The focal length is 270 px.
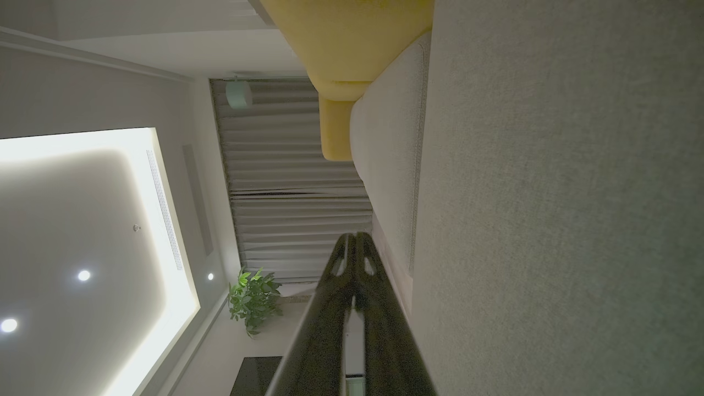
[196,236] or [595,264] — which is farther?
[196,236]

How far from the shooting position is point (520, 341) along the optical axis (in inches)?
6.66

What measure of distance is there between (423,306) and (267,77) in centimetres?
364.1

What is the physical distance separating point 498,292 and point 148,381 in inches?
124.51

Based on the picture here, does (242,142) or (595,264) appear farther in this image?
(242,142)

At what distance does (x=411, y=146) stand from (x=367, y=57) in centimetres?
46.4

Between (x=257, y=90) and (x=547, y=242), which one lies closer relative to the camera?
(x=547, y=242)

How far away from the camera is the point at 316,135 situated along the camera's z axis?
3568 millimetres

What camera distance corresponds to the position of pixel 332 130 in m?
2.707

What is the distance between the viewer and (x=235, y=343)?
3.172 m

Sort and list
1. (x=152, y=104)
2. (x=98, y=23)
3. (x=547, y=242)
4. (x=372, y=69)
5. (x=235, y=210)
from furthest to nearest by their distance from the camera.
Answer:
(x=235, y=210) > (x=152, y=104) > (x=98, y=23) > (x=372, y=69) > (x=547, y=242)

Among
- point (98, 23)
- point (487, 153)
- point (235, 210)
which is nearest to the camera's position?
point (487, 153)

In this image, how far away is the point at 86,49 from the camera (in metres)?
1.739

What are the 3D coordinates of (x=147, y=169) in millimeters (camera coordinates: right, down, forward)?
(-1939, -480, 2522)

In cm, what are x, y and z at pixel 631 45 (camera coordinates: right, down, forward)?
(11.2, -7.1, 10.2)

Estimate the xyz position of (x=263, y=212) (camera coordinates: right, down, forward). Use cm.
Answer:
(-128.1, -12.2, 391.8)

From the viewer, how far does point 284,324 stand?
3.464 m

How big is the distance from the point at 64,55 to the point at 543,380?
2.754 metres

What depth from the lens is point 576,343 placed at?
0.130 m

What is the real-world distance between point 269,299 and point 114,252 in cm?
179.9

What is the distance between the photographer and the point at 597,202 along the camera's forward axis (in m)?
0.120

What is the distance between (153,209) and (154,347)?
1.318 metres

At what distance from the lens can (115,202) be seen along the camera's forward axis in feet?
7.058
